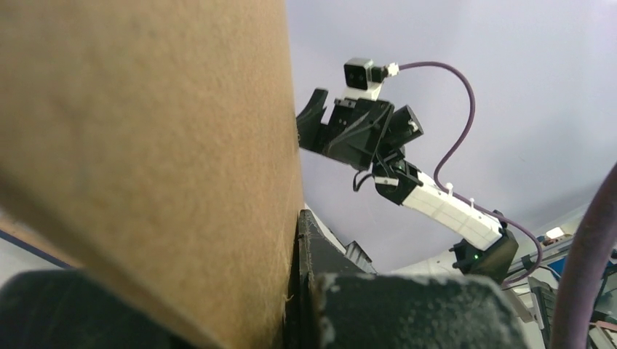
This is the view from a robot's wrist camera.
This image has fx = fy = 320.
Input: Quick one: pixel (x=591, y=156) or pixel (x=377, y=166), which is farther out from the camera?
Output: pixel (x=591, y=156)
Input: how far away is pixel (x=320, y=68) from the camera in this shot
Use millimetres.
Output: 906 mm
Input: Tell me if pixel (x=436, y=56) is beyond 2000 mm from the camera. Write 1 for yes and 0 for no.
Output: 0
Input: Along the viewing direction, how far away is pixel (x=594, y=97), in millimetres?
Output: 742 mm
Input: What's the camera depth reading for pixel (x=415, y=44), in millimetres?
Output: 807 mm
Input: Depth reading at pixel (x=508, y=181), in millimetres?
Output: 860 mm
